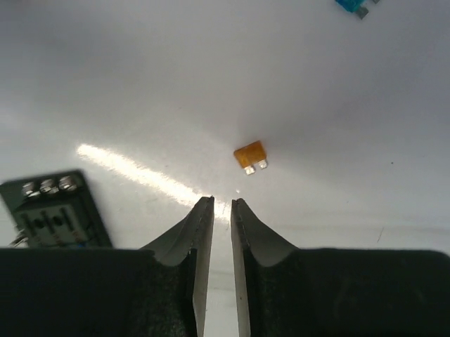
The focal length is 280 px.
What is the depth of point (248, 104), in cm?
16.6
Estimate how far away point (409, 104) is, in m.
0.155
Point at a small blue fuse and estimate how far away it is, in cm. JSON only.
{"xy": [360, 12], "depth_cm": 14.3}
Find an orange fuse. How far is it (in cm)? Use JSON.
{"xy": [252, 154], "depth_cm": 17.4}
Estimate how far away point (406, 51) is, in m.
0.147
